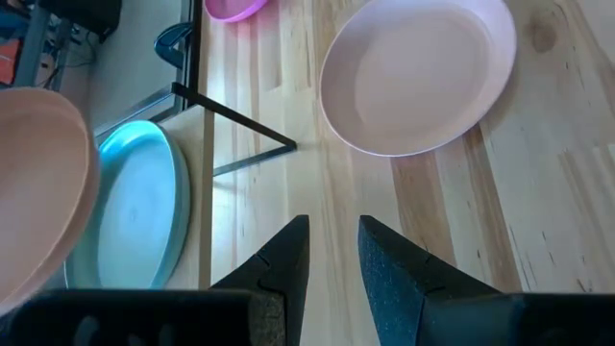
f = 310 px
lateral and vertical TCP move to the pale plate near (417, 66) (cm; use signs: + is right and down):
11, -5
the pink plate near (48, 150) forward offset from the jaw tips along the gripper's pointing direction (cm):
14
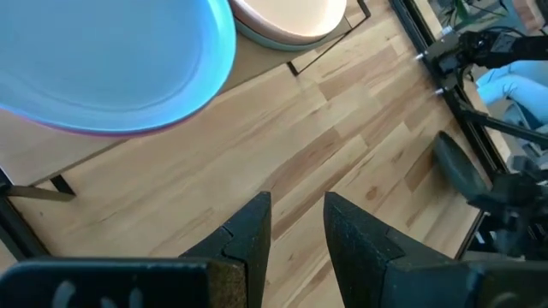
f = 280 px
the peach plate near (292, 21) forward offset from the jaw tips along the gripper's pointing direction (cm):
23
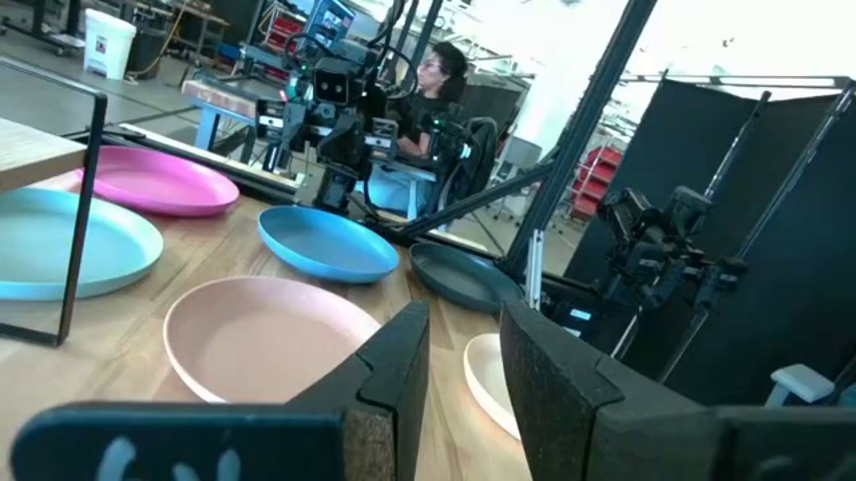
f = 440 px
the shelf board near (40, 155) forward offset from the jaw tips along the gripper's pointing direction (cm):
13
